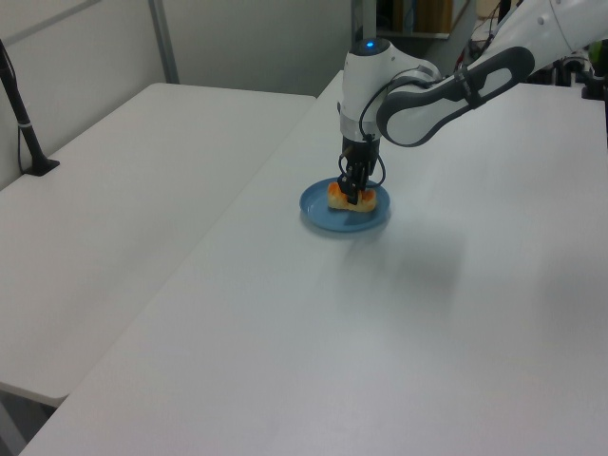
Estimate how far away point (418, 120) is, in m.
0.937
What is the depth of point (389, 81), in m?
1.019
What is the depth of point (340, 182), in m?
1.161
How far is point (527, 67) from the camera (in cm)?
87.1
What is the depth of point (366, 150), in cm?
111.9
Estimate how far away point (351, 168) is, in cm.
115.6
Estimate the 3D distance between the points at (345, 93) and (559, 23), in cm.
36.2
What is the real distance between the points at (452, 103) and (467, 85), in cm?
3.6
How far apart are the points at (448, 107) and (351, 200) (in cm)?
35.8
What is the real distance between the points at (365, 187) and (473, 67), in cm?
41.2
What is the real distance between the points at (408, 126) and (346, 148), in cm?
21.0
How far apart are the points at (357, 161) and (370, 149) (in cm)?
3.6
